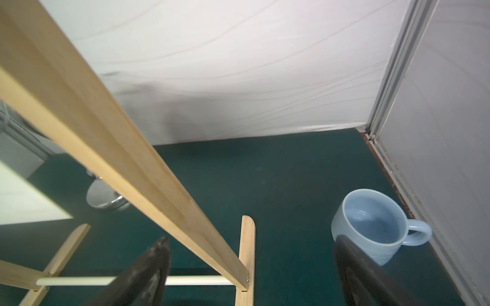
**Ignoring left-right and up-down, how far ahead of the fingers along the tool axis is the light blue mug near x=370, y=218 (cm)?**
18.1 cm

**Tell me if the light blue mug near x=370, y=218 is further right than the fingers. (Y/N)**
Y

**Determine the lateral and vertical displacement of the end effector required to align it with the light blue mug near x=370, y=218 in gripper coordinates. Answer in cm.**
right: 22.8 cm, then down: 17.1 cm

